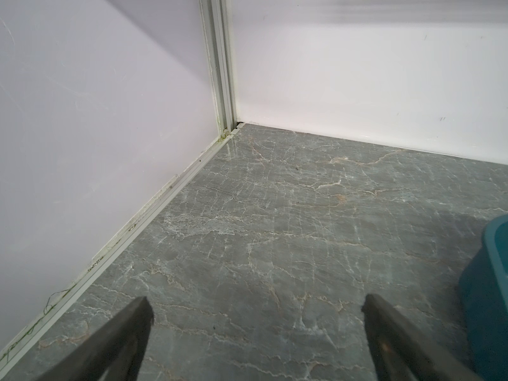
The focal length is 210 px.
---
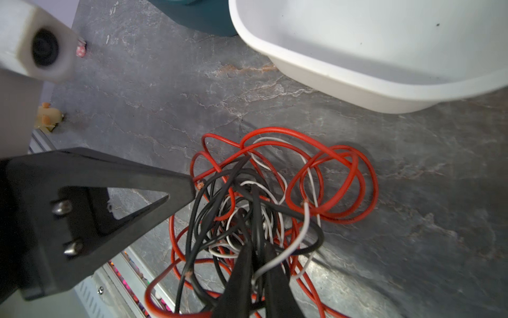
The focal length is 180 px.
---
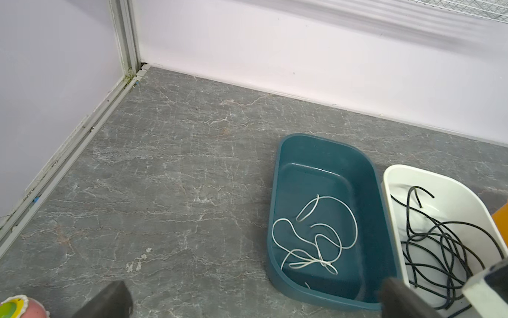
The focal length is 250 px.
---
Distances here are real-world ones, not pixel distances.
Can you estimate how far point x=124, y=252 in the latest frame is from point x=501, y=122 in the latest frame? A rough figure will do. 0.88 m
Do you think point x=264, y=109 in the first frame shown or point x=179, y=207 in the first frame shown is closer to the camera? Point x=179, y=207 in the first frame shown
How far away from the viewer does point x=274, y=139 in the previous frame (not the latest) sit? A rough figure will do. 0.17 m
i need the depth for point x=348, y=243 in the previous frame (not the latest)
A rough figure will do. 0.14 m
